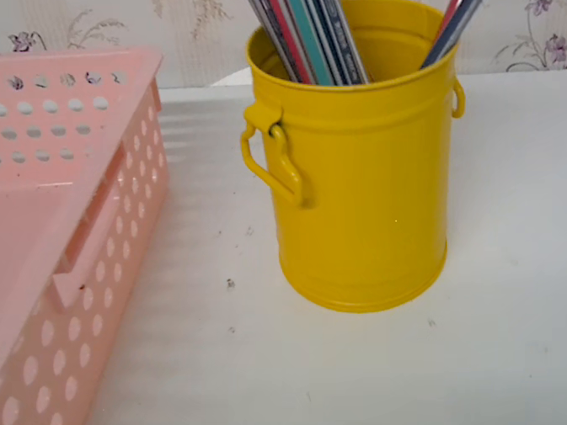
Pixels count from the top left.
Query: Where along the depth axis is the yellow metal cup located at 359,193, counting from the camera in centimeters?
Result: The distance between the lens and the yellow metal cup located at 359,193 is 24.0 cm.
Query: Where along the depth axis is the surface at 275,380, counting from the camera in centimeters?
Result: The distance between the lens and the surface at 275,380 is 25.7 cm.
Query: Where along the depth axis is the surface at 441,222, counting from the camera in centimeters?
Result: The distance between the lens and the surface at 441,222 is 27.7 cm.
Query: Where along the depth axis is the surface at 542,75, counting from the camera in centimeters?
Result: The distance between the lens and the surface at 542,75 is 43.3 cm.
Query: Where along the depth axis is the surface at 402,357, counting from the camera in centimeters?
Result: The distance between the lens and the surface at 402,357 is 25.6 cm.
